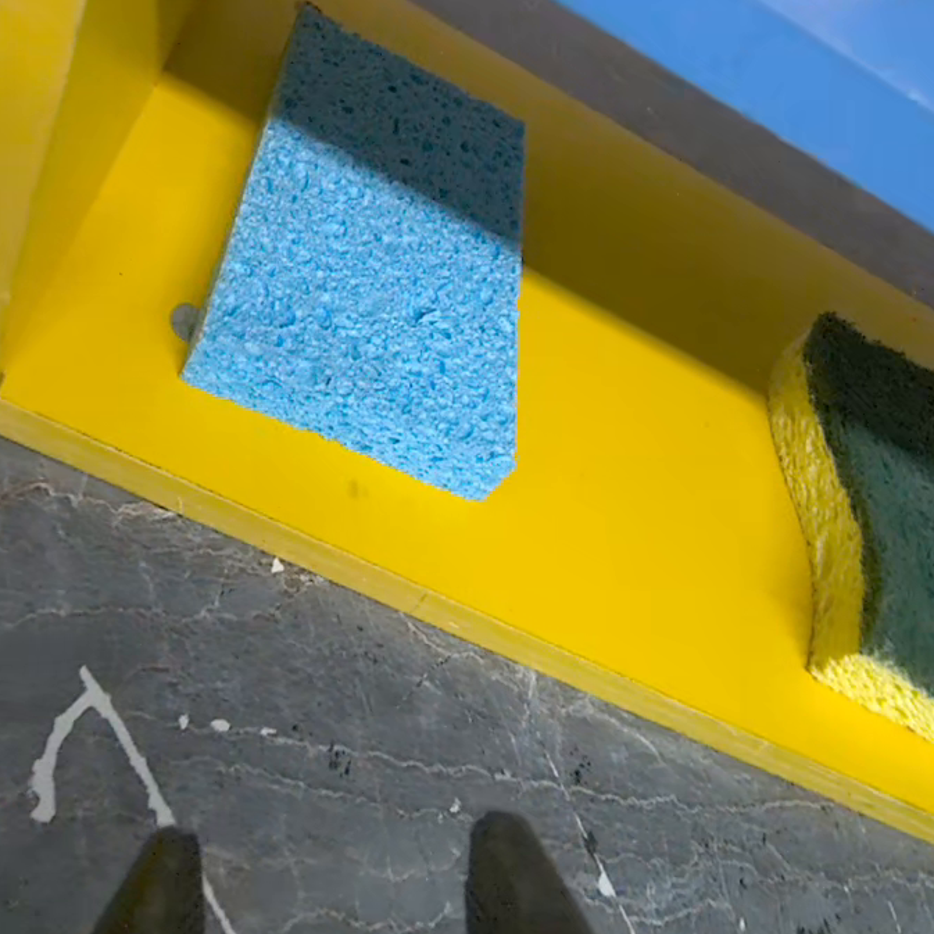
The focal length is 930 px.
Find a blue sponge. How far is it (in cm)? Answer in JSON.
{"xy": [354, 339], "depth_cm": 21.2}
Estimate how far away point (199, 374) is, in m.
0.203
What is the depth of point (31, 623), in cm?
17.7
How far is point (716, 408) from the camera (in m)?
0.278
